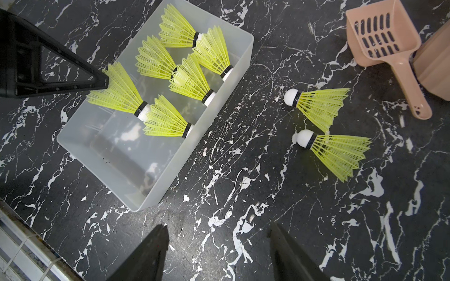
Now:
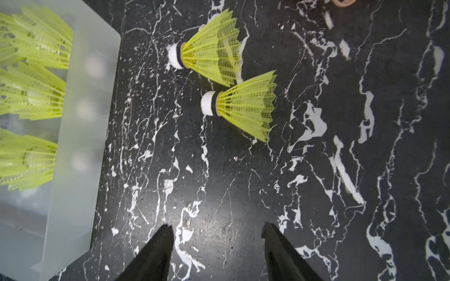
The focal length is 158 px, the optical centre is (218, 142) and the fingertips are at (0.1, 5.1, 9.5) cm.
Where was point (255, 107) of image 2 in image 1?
[354, 155]
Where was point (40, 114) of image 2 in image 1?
[182, 90]
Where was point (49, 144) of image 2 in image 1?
[177, 112]
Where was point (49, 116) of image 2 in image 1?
[187, 94]
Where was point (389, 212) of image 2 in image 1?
[418, 279]
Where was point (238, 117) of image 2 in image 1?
[333, 156]
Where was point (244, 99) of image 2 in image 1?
[345, 147]
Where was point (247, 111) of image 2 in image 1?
[345, 155]
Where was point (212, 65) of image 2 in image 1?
[327, 115]
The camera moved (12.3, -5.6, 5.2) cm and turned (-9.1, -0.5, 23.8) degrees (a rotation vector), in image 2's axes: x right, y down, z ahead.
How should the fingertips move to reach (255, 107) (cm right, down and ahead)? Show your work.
Match in image 1: (354, 155)
Lens distortion: small
With the camera's turn undone = (354, 155) rotated by (9.1, 0.5, -23.8) degrees = (348, 72)
Shift in x = 348 - 255 = 93 px
Pixels from centre = 348 - 218 = 130 px
Depth = (focal length * move right - pixels from centre * move ahead) / shift = (158 * 12.3 - 130 * 5.2) / 93 = (1943.4 - 676) / 93 = 1267.4 / 93 = 13.6 cm
Right of the camera: about 3.1 cm
Down from the camera: about -2.8 cm
Offset = (right, down, depth) - fingertips = (3.1, -2.8, 13.6) - (0.1, 5.1, 9.5) = (3.0, -7.9, 4.1) cm
Between the fingers? no
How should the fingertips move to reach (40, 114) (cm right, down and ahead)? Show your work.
Match in image 1: (182, 90)
Lens distortion: small
With the camera's turn undone = (182, 90) rotated by (9.1, 0.5, -23.8) degrees = (157, 82)
Shift in x = 157 - 40 = 117 px
Pixels from centre = 157 - 218 = -61 px
Depth = (focal length * move right - pixels from centre * move ahead) / shift = (158 * 12.3 - (-61) * 5.2) / 117 = (1943.4 - (-317.2)) / 117 = 2260.6 / 117 = 19.3 cm
Right of the camera: about -21.9 cm
Down from the camera: about -3.3 cm
Offset = (right, down, depth) - fingertips = (-21.9, -3.3, 19.3) - (0.1, 5.1, 9.5) = (-22.0, -8.4, 9.8) cm
Between the fingers? no
